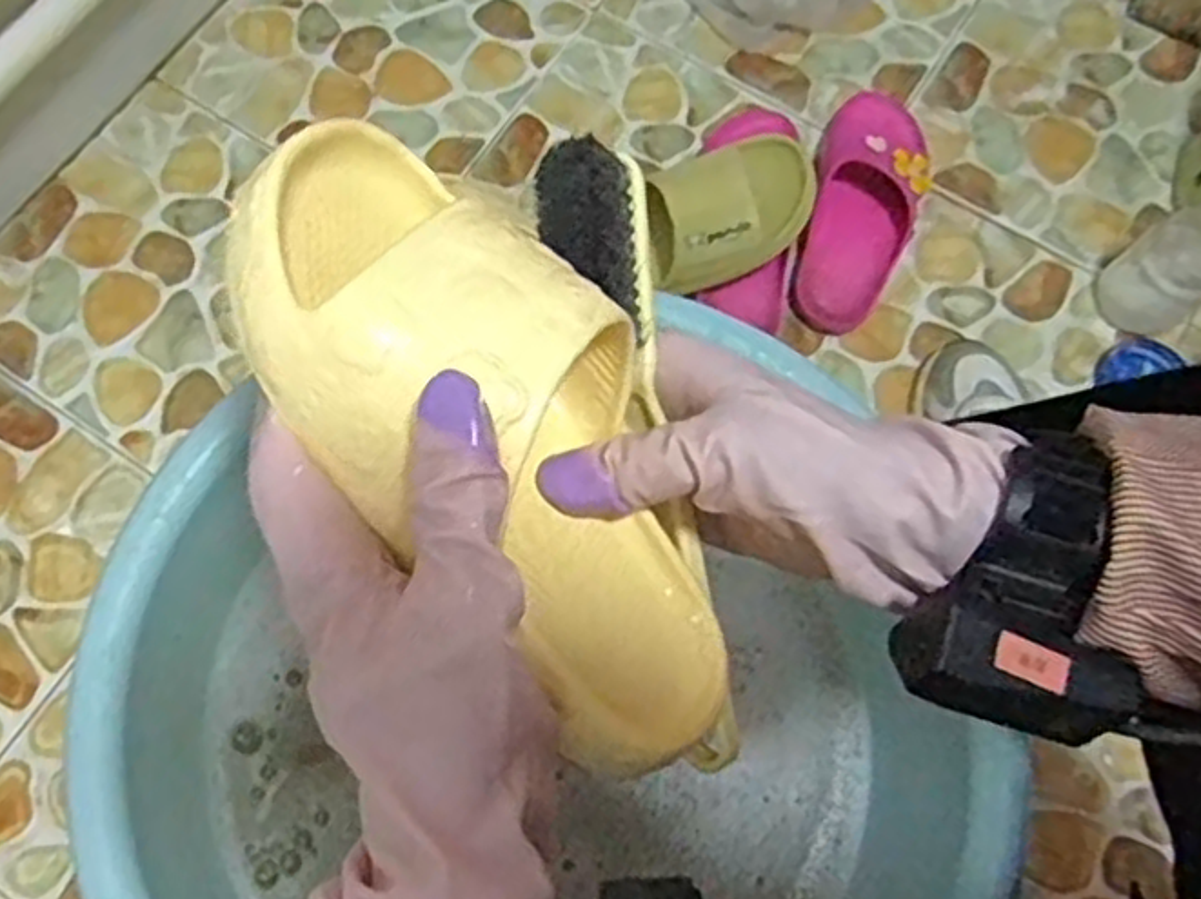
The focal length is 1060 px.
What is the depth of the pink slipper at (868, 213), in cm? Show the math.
Opposite edges: (895, 98), (819, 333)
Physical size across the line of sight ~ 21.8 cm
Size in the image = sqrt((895 - 819)**2 + (333 - 98)**2) = 247 px
Distance = focal length * physical size / size in the image = 1060 * 21.8 / 247 = 93.6 cm
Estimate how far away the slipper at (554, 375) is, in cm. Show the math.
Opposite edges: (554, 147), (663, 768)
Physical size across the line of sight ~ 20.3 cm
Size in the image = sqrt((663 - 554)**2 + (768 - 147)**2) = 630 px
Distance = focal length * physical size / size in the image = 1060 * 20.3 / 630 = 34.2 cm
